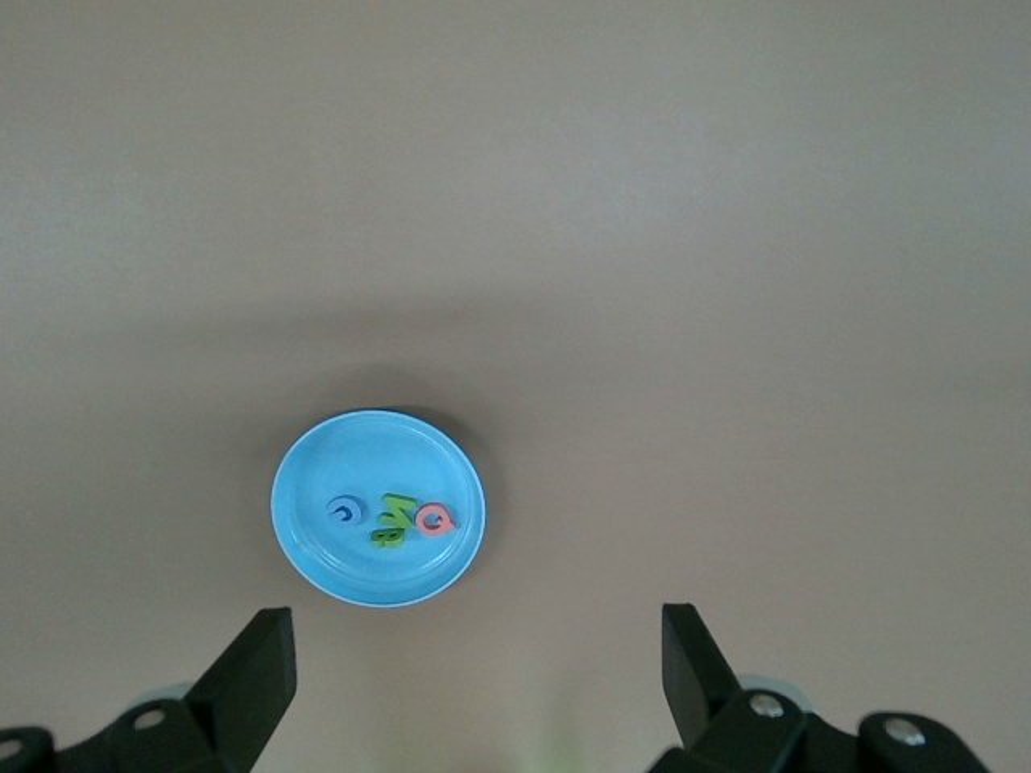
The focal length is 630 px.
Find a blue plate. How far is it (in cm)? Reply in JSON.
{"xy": [377, 495], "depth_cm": 59.8}
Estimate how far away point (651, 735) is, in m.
0.67
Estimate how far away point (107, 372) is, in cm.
57.1
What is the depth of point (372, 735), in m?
0.67
